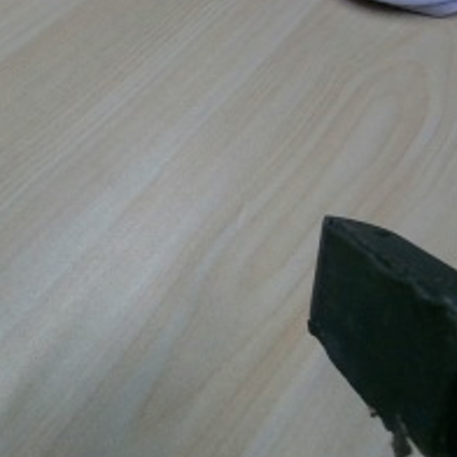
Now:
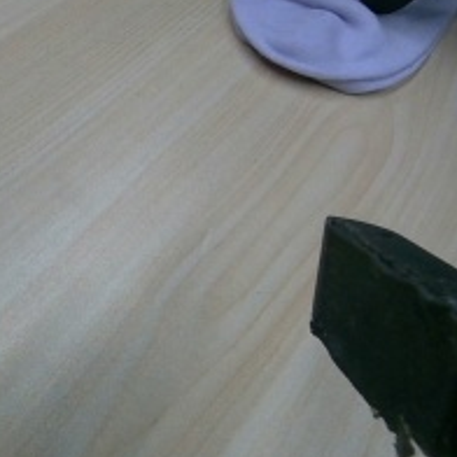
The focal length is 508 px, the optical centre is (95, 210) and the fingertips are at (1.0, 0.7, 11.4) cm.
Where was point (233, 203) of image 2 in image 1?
[268, 176]
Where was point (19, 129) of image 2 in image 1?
[56, 120]
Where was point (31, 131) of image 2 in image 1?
[67, 121]
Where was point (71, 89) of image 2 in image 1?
[103, 79]
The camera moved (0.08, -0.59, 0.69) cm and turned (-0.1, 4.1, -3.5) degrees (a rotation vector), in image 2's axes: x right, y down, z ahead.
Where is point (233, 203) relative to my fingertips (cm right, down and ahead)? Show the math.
Match in image 1: (268, 176)
Lens distortion: small
With the camera's turn undone = (268, 176) rotated by (0.1, -4.1, 3.5) degrees = (230, 185)
Parallax in y = 185 - 203 = -18 px
Pixels from centre = 185 - 210 = -25 px
Depth = (focal length * move down - pixels from centre * move ahead) / parallax = (508 * (-0.59) - (-25) * 0.69) / (-18) = (-299.72 - (-17.25)) / (-18) = -282.47 / (-18) = 15.7 cm
Right of the camera = (x - centre x) * depth / focal length = (233 - 95) * 15.7 / 508 = 4.3 cm
Down from the camera = (y - centre y) * depth / focal length = (203 - 210) * 15.7 / 508 = -0.2 cm
Offset = (right, down, depth) - fingertips = (4.3, -0.2, 15.7) - (1.0, 0.7, 11.4) = (3.3, -0.9, 4.3) cm
Is that point where the fingertips would close? no
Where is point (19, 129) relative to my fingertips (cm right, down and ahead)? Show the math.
Match in image 1: (56, 120)
Lens distortion: small
With the camera's turn undone = (56, 120) rotated by (0.1, -4.1, 3.5) degrees = (25, 115)
Parallax in y = 115 - 129 = -14 px
Pixels from centre = 115 - 210 = -95 px
Depth = (focal length * move down - pixels from centre * move ahead) / parallax = (508 * (-0.59) - (-95) * 0.69) / (-14) = (-299.72 - (-65.55)) / (-14) = -234.17 / (-14) = 16.7 cm
Right of the camera = (x - centre x) * depth / focal length = (19 - 95) * 16.7 / 508 = -2.5 cm
Down from the camera = (y - centre y) * depth / focal length = (129 - 210) * 16.7 / 508 = -2.7 cm
Offset = (right, down, depth) - fingertips = (-2.5, -2.7, 16.7) - (1.0, 0.7, 11.4) = (-3.5, -3.4, 5.3) cm
Is that point where the fingertips would close? no
